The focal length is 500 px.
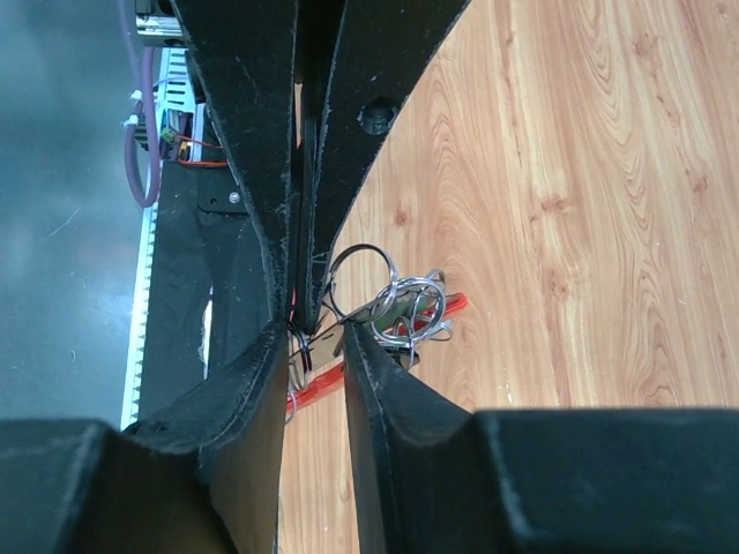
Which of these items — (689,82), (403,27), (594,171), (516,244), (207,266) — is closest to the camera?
(403,27)

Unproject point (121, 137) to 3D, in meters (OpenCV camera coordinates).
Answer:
(-0.242, -0.136, 0.459)

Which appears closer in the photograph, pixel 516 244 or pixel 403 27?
pixel 403 27

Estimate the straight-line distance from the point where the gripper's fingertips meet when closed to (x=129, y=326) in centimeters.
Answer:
32.6

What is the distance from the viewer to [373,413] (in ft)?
0.271

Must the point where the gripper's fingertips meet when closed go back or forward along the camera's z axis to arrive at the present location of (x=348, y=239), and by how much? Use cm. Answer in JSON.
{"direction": "forward", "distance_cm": 33.3}

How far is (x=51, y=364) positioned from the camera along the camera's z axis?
1.285ft

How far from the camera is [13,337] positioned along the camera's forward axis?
0.391 metres

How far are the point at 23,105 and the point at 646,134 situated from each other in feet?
2.186

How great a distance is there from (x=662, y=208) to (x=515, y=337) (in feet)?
0.770

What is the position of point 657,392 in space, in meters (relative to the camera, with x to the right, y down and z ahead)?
(0.275, 0.111, 0.504)

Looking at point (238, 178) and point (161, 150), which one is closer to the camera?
point (238, 178)

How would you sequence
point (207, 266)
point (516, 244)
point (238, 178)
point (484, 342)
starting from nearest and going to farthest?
point (238, 178) < point (207, 266) < point (484, 342) < point (516, 244)

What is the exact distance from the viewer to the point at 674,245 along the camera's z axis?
0.557 m

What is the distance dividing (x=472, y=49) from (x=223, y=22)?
56.6 cm

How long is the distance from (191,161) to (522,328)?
358 mm

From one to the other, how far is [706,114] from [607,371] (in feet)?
1.140

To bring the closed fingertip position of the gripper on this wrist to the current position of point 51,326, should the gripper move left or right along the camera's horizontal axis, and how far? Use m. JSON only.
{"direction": "left", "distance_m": 0.253}

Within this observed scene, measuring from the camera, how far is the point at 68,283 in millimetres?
412

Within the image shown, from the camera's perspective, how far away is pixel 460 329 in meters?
0.479

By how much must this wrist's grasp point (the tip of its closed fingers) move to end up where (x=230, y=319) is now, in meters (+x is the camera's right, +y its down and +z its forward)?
(-0.104, 0.020, 0.285)

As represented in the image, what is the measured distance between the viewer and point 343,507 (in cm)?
41.4

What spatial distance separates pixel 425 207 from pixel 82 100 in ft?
1.177

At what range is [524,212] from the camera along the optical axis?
53.0 centimetres

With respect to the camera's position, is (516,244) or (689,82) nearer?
(516,244)

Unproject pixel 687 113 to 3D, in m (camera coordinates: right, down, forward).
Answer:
(0.370, -0.192, 0.614)

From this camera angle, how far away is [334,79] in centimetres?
9.1
